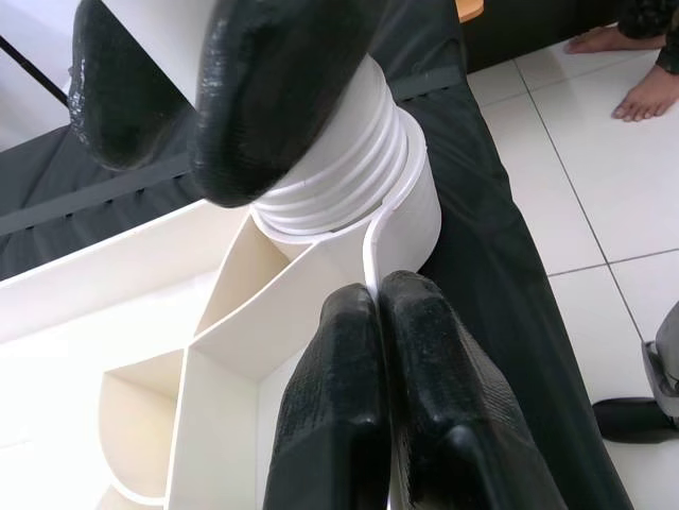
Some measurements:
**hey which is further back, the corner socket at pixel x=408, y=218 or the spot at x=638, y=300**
spot at x=638, y=300

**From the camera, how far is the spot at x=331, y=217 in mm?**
123

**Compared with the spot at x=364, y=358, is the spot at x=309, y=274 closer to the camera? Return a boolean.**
false

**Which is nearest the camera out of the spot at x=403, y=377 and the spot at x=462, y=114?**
spot at x=403, y=377

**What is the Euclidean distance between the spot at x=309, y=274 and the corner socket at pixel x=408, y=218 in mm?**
34

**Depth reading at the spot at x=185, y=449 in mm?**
131

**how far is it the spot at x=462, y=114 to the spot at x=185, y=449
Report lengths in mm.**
183

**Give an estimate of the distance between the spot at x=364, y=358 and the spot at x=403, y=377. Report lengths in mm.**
6

